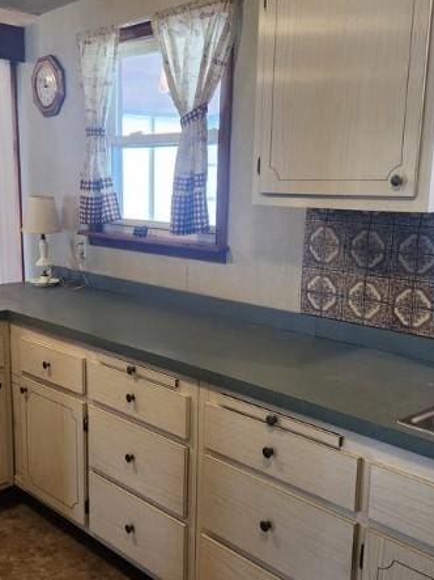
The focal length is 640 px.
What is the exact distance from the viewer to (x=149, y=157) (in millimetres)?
2954

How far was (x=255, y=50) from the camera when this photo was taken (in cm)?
238

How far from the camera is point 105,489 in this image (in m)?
2.27

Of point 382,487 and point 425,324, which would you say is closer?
point 382,487

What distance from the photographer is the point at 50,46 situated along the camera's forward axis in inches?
128

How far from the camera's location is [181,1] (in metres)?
2.60

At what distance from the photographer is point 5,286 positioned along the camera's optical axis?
3.21m

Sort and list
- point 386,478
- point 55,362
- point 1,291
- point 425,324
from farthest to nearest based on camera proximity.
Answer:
1. point 1,291
2. point 55,362
3. point 425,324
4. point 386,478

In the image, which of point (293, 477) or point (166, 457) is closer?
point (293, 477)

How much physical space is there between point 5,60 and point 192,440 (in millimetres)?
2508

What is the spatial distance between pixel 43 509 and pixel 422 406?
1784 mm

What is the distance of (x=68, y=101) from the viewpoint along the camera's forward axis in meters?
3.18

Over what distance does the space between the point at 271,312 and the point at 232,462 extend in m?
0.73

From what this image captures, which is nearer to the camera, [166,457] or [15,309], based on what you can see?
[166,457]

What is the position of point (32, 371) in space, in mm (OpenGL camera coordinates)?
(-745, -327, -2524)

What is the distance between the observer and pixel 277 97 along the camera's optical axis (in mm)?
1941

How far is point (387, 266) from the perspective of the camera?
2.08 metres

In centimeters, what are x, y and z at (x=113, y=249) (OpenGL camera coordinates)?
(-50, 19, -304)

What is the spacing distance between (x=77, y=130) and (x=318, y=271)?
1.55 m

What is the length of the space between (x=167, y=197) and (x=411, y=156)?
4.69ft

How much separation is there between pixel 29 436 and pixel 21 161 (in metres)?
1.64

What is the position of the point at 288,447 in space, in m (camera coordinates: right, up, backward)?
(0.18, -0.41, -1.67)

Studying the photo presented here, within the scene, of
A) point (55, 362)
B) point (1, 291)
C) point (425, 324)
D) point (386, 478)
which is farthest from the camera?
point (1, 291)
